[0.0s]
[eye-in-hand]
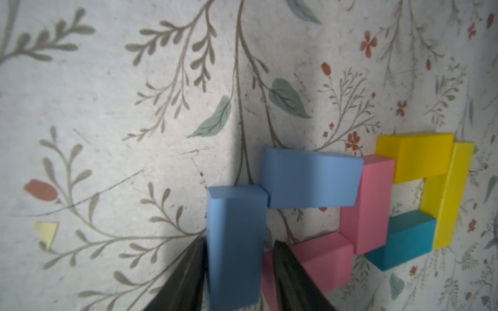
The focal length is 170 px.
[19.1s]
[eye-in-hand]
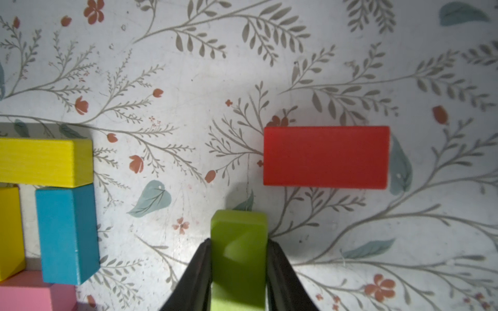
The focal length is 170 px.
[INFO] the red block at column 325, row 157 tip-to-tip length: 6.0 cm
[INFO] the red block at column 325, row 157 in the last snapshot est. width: 2.9 cm
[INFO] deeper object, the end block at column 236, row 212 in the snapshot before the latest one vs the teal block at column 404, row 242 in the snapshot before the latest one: the teal block
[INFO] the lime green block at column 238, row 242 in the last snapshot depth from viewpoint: 8.9 cm
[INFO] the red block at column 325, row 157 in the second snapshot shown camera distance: 8.7 cm
